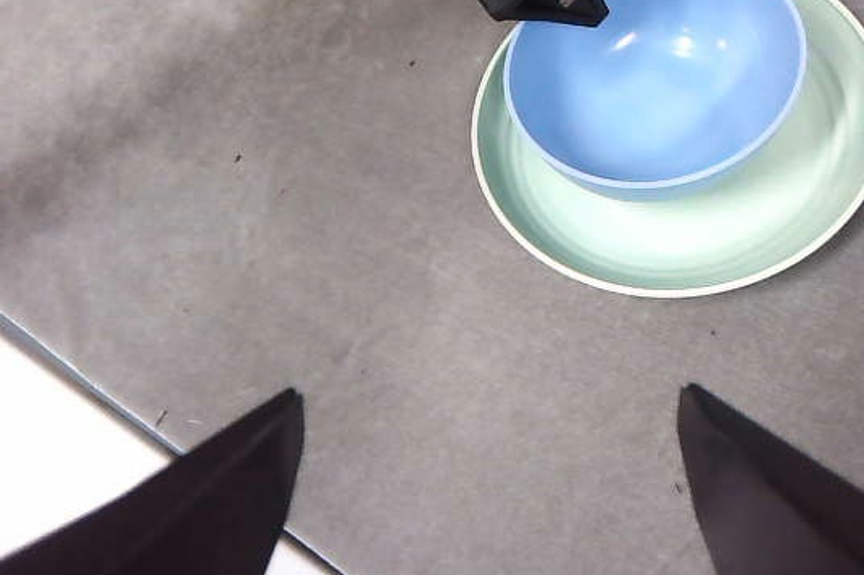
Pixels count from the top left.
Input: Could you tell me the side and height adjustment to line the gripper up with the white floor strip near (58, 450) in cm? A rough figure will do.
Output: Left by 23cm, down by 18cm.
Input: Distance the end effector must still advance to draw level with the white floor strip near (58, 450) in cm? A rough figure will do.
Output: Around 22cm.
